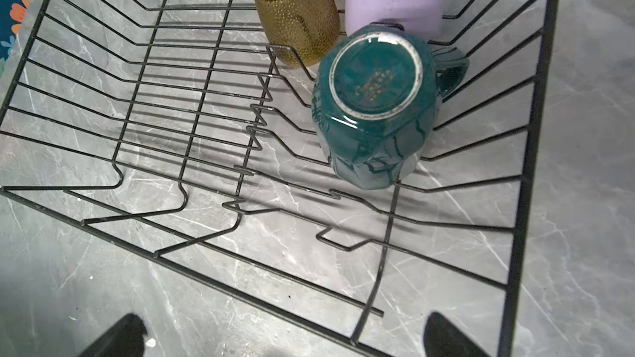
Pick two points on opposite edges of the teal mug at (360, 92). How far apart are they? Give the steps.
True size ≈ 6.7 cm
Edges: (319, 70), (431, 130)
Size in the image = sqrt((431 - 319)^2 + (130 - 70)^2) = 127 px
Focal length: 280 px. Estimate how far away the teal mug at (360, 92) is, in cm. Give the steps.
Distance from the camera = focal length * true size / size in the image = 280 * 6.7 / 127 = 14.8 cm
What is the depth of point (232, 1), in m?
0.38
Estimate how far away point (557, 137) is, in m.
0.23
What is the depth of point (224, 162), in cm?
33.0
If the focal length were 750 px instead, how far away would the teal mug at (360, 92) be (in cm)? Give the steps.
Distance from the camera = focal length * true size / size in the image = 750 * 6.7 / 127 = 39.6 cm
